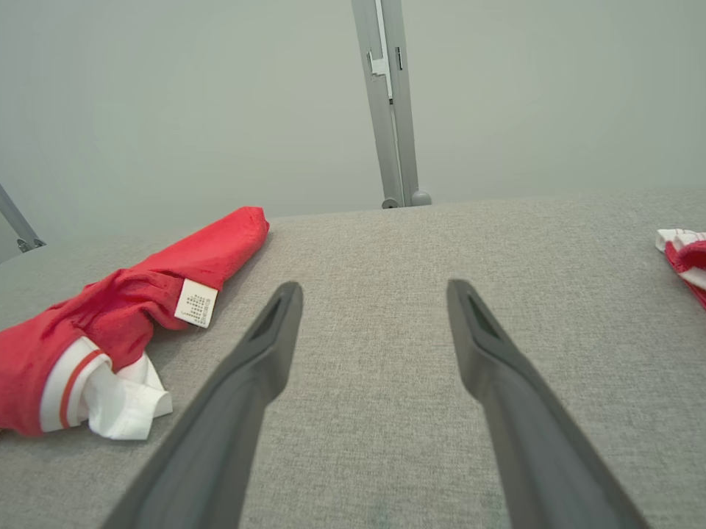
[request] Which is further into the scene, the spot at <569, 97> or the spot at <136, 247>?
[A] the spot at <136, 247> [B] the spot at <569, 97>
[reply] [B] the spot at <569, 97>
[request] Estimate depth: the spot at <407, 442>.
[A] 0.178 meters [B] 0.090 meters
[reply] [A] 0.178 meters
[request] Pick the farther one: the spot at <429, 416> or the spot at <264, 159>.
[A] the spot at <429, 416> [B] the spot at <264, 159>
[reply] [B] the spot at <264, 159>
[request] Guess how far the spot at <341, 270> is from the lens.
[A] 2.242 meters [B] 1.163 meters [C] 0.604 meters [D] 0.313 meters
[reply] [D] 0.313 meters
